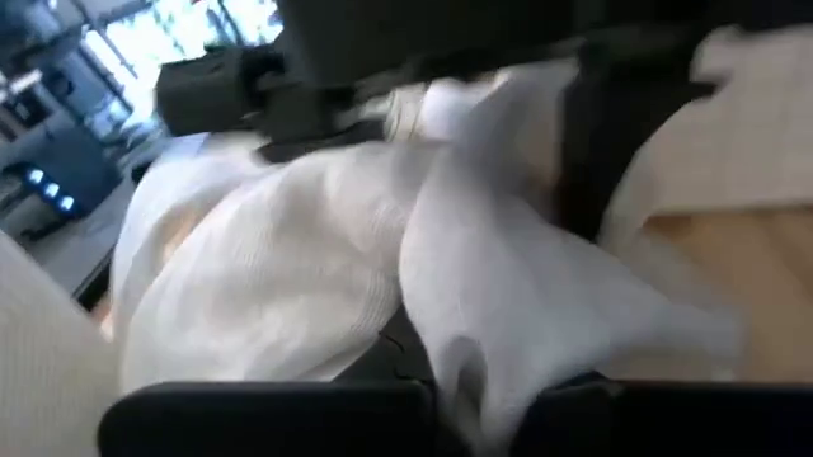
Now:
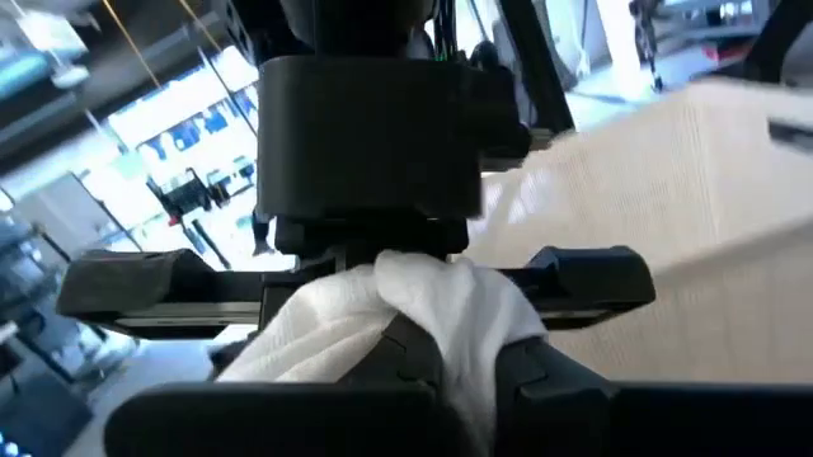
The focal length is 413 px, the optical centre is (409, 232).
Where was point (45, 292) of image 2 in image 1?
[65, 48]
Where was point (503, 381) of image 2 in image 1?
on the gripper
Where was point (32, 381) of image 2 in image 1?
[63, 133]
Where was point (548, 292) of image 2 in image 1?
moved
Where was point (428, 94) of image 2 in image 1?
moved
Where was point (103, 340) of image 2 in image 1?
[129, 113]
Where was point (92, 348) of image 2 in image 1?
[119, 119]
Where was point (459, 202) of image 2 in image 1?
moved
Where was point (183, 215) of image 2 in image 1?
out of view
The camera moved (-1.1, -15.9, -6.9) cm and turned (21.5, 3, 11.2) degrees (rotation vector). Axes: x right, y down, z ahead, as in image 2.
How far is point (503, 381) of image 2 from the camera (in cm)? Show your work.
In image 1: it moves with the camera, so can't triangulate
Depth ≈ 6.2 cm
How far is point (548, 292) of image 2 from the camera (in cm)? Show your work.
In image 1: it moved, so can't triangulate
Depth ≈ 13.6 cm
